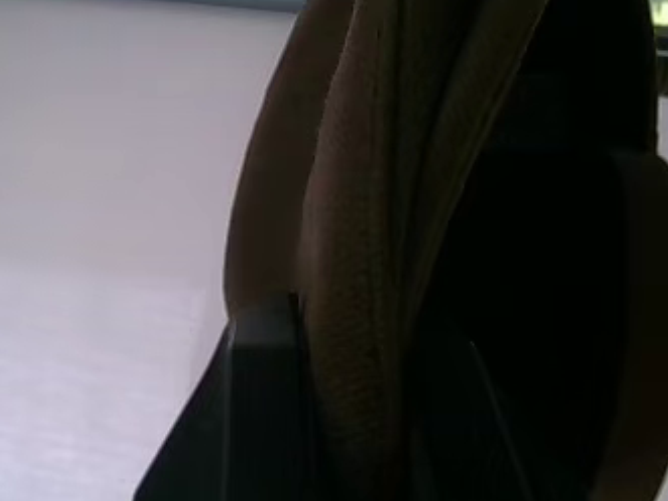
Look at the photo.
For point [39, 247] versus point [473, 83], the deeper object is point [39, 247].
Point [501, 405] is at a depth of 73 millimetres.
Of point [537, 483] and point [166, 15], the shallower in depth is point [537, 483].
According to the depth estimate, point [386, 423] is 72 millimetres from the camera.
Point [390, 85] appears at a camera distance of 84 millimetres.
